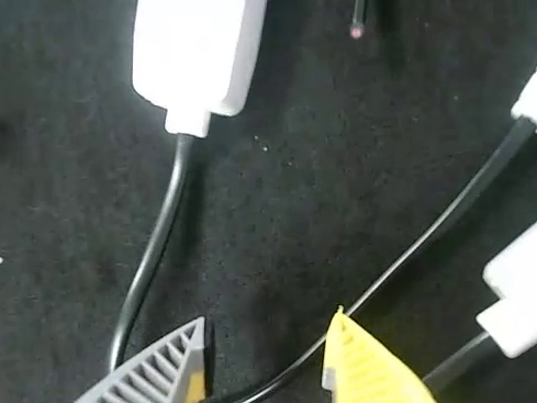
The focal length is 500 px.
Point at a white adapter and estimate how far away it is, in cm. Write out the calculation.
Pixel: (197, 46)
Endpoints: (133, 64), (253, 69)
Span in pixels = √((253 − 133)² + (69 − 64)²) = 120 px
Actual span ≈ 3.2 cm
Depth = focal length × actual span ÷ span in pixels = 500 × 3.2 ÷ 120 = 13.3 cm
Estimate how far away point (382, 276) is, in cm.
13.2
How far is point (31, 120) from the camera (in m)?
0.166
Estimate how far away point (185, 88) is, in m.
0.133
